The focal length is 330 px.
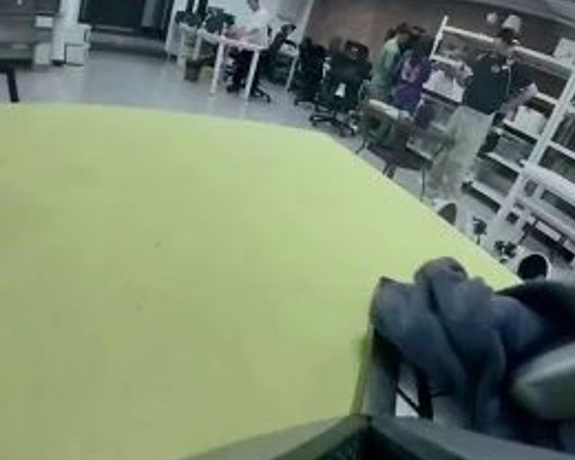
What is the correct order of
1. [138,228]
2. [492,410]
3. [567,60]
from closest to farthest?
[492,410] < [138,228] < [567,60]

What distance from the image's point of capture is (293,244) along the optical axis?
0.24m

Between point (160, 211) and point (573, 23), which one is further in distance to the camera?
point (573, 23)

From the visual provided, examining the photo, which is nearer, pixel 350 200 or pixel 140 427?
pixel 140 427

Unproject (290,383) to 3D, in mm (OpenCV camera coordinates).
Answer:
(0, 69, 142)

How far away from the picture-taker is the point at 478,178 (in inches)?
155.48

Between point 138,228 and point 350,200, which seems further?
point 350,200

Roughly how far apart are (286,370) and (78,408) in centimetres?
8.8

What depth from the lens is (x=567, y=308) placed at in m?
0.10

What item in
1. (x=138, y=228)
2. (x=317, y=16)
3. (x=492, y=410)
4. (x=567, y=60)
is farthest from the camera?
(x=317, y=16)

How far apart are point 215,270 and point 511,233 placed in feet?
11.10

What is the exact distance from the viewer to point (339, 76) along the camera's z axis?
13.107 feet

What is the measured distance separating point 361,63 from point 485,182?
2.23 metres

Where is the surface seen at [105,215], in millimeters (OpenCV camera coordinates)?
(-121, -10, 215)

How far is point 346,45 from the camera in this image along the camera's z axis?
12.461ft

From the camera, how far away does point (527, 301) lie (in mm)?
117

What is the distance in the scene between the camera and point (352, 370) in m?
0.15

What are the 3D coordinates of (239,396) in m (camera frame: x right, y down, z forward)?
(-0.022, 0.069, 0.131)

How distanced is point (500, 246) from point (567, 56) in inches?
114.79

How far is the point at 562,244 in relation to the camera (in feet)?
9.02

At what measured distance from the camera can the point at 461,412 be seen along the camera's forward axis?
0.12m

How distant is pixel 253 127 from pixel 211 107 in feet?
11.97

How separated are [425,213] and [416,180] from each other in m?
3.18
